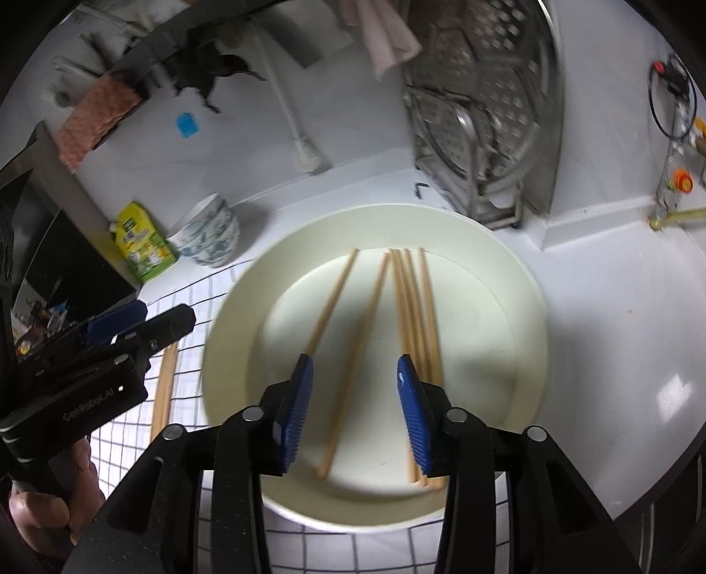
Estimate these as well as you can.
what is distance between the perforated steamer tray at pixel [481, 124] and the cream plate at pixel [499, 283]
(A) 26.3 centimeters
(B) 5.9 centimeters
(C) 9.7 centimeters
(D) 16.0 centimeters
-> (D) 16.0 centimeters
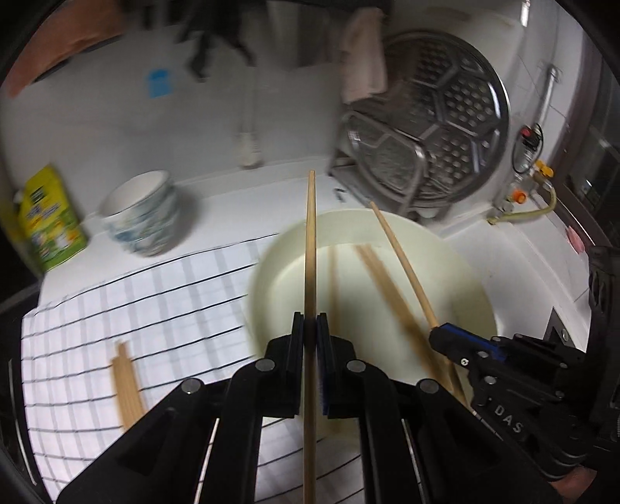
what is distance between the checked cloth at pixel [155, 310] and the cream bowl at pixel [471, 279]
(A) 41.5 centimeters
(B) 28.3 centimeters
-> (A) 41.5 centimeters
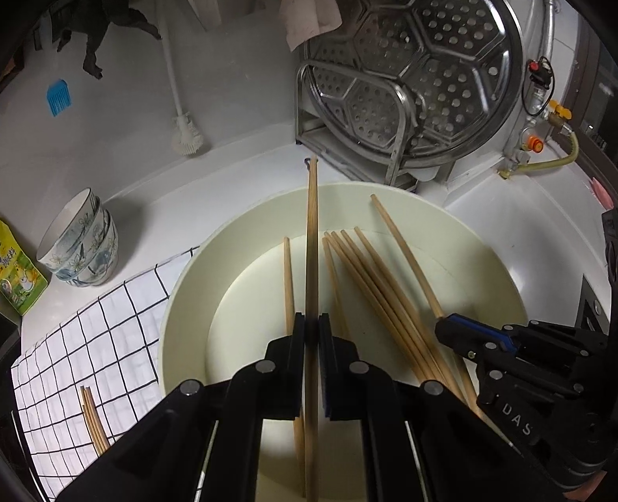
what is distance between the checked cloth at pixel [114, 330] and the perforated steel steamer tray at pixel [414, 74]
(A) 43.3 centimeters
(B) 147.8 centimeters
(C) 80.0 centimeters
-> (A) 43.3 centimeters
